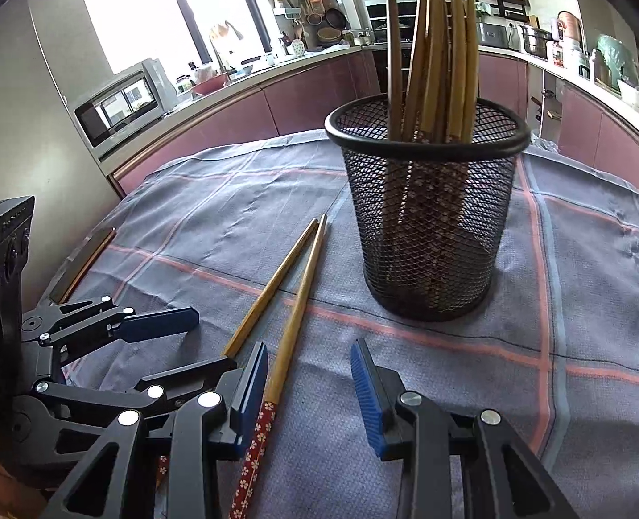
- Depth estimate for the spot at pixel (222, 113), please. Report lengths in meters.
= 0.831
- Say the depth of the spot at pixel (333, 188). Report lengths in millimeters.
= 244
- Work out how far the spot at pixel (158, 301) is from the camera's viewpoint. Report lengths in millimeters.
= 194
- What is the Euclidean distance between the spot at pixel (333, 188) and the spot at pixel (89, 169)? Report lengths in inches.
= 22.5
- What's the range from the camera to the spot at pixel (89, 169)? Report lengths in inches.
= 16.8
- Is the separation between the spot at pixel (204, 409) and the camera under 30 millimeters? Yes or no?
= no
